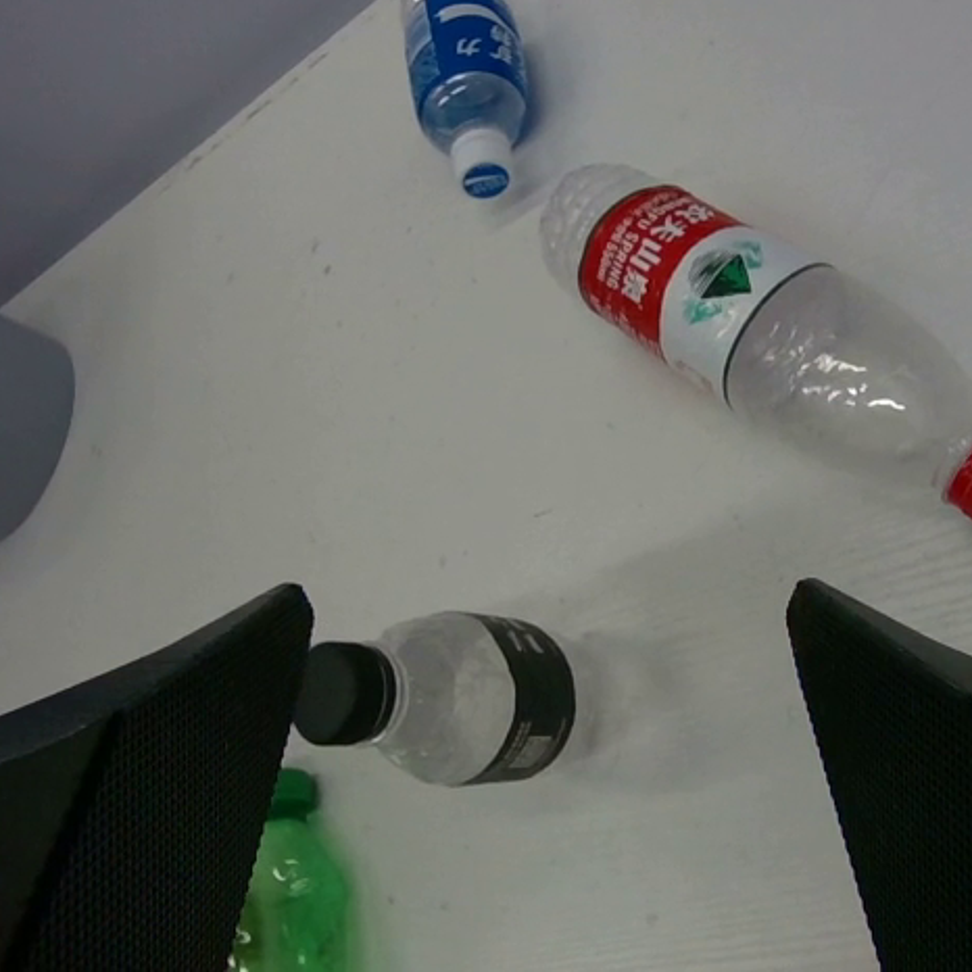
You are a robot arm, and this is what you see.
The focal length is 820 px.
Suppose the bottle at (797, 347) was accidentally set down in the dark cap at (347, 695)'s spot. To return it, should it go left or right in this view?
right
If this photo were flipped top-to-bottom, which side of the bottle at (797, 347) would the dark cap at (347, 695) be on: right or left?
left
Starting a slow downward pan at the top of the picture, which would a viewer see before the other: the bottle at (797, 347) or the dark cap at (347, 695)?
the bottle
